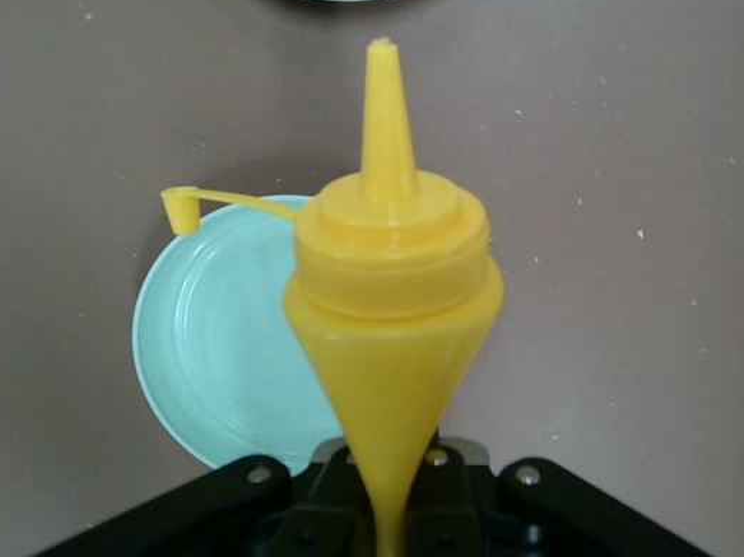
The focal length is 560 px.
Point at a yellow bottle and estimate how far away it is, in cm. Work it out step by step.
Location: (393, 298)
Opposite edges: (296, 332), (491, 258)
Size in pixels = sqrt((491 - 296)**2 + (332 - 258)**2) = 209 px
True size ~ 3.7 cm
Distance from the camera = focal length * true size / size in pixels = 560 * 3.7 / 209 = 9.9 cm
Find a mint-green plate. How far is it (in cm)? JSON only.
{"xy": [227, 377], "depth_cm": 36.3}
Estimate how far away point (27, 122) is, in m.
0.33
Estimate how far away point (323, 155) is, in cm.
34.1
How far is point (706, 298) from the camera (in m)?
0.37
